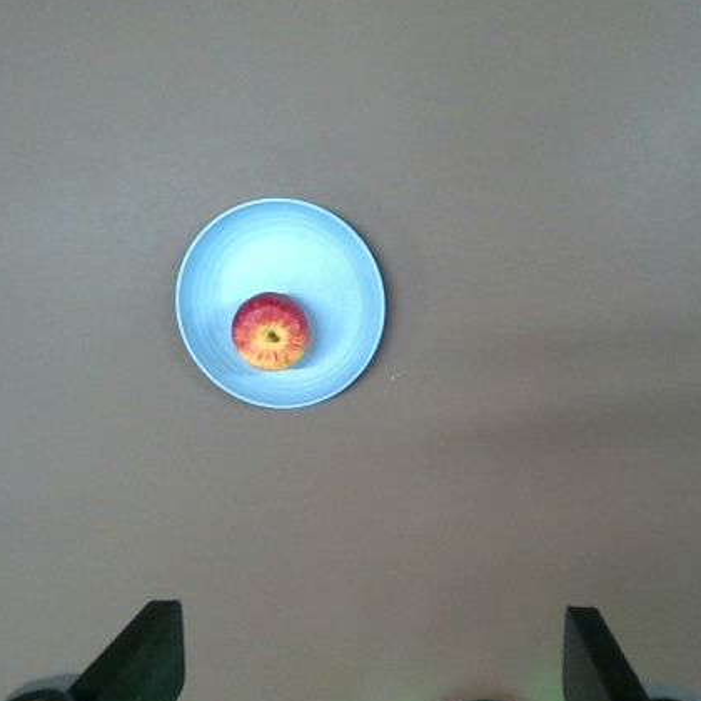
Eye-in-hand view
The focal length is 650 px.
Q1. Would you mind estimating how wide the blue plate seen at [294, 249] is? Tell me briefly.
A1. About 7.8 inches.

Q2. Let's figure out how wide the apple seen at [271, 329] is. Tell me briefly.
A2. Approximately 2.7 inches.

